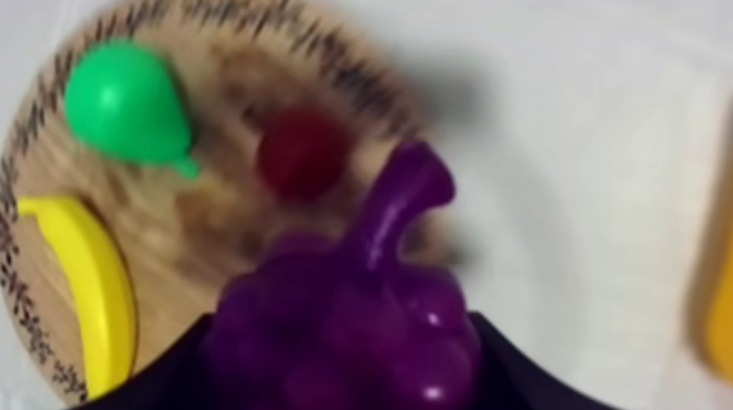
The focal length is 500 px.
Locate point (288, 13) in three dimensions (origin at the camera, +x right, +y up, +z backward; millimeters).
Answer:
(-44, 109, -265)

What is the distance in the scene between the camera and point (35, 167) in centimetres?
27.8

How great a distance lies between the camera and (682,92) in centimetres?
27.5

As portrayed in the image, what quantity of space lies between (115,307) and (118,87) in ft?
0.41

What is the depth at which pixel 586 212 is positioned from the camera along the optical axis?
27.9 cm

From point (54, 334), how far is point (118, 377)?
6.7cm

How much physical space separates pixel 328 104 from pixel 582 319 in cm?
20.0

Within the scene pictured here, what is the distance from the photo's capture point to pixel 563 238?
0.918 ft

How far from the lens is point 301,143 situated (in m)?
0.24

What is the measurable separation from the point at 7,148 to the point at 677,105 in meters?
0.45

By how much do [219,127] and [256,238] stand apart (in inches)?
2.69

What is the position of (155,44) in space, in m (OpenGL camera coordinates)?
(-0.128, 0.099, -0.272)

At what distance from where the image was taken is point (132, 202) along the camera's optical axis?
11.07 inches

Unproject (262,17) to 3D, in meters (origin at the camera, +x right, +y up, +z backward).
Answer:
(-0.059, 0.108, -0.266)

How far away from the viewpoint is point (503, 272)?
28.1 cm

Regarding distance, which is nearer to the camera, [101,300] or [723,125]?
[101,300]

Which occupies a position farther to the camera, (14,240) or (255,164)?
(14,240)

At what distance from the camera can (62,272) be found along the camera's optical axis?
28.1 cm

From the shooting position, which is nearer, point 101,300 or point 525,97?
point 101,300

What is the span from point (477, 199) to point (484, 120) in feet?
0.15

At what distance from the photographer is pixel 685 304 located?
11.01 inches
